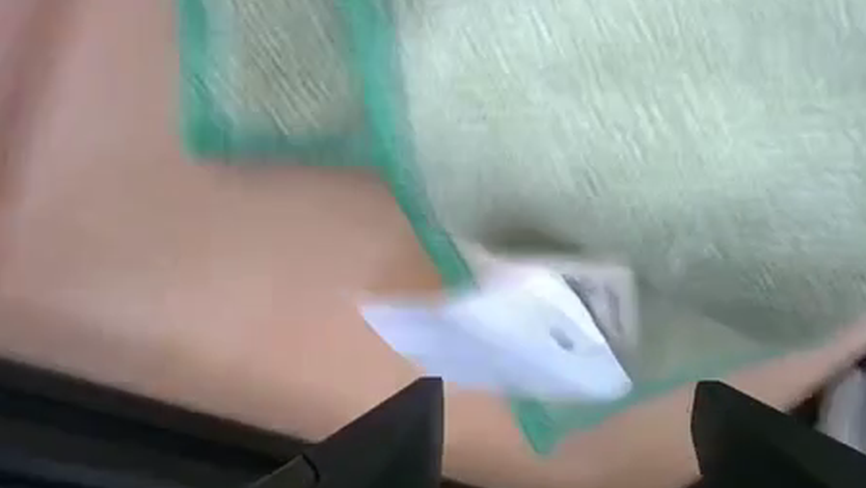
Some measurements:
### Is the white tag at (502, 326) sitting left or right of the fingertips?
left

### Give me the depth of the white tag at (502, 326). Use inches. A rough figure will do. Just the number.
5

